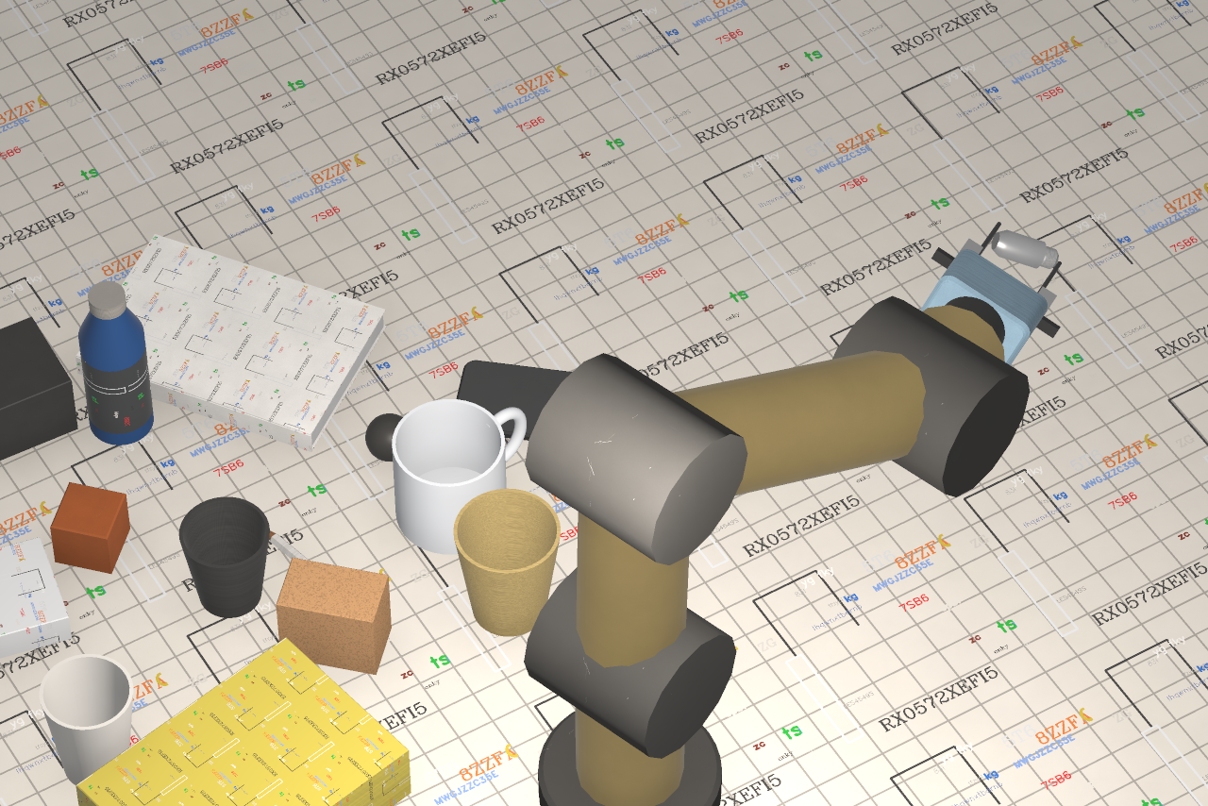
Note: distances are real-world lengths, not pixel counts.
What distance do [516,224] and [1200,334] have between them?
0.59m

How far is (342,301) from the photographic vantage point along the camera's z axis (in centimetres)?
425.6

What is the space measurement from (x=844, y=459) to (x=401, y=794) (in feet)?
1.55

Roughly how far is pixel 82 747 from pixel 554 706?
0.38 m

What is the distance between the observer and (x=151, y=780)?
12.795ft

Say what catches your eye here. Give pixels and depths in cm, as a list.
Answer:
- cup (507, 558): 407.7 cm

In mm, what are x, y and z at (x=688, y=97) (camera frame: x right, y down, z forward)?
(74, -267, 4433)

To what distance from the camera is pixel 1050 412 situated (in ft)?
13.80

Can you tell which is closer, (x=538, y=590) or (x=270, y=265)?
(x=538, y=590)

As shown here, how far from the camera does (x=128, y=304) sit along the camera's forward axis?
4.25 metres

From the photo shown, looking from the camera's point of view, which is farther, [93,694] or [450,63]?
[450,63]

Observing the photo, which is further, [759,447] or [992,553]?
[992,553]

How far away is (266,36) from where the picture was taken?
4.48 m

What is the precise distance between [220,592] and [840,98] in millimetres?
768

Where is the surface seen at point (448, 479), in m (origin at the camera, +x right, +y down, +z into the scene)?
(-0.127, 0.063, 4.157)

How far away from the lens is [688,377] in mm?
4230

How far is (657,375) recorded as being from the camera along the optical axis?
13.885ft

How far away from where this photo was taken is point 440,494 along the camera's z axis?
4.05 metres
